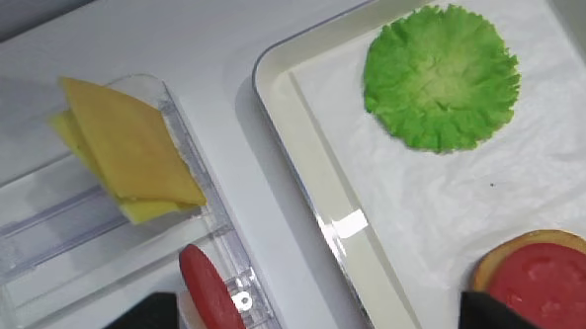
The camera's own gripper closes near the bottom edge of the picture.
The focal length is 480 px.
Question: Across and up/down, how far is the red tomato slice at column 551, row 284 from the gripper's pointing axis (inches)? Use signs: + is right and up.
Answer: (6.2, -3.7)

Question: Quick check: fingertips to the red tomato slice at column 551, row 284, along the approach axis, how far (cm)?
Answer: 18.4

